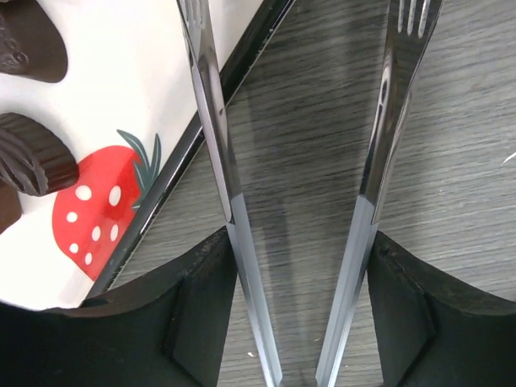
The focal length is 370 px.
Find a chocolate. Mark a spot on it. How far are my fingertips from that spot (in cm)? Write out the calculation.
Where the fingertips would meet: pixel (300, 235), depth ≈ 14.9 cm
Chocolate: pixel (22, 152), depth ≈ 13.3 cm
Forward = object depth − fingertip depth = 13.3 − 14.9 = -1.6 cm
Right of the fingertips ≈ -10.2 cm
Down from the fingertips ≈ -3.3 cm
Distance = √(forward² + right² + down²) = √((-1.6)² + (-10.2)² + (-3.3)²) = 10.8 cm
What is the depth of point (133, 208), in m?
0.150
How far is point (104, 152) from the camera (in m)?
0.145
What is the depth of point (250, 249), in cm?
13.6
